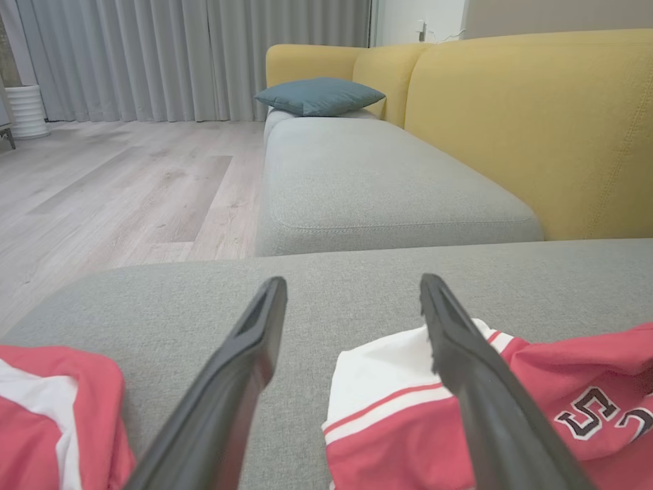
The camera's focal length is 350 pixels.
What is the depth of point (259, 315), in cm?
9.1
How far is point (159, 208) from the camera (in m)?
1.467
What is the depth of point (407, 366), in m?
0.220
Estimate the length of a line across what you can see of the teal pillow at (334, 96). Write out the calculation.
Actual size ≈ 65.3 cm
Endpoints: (255, 96), (384, 96)
Apparent size = 384 - 255 = 129 px
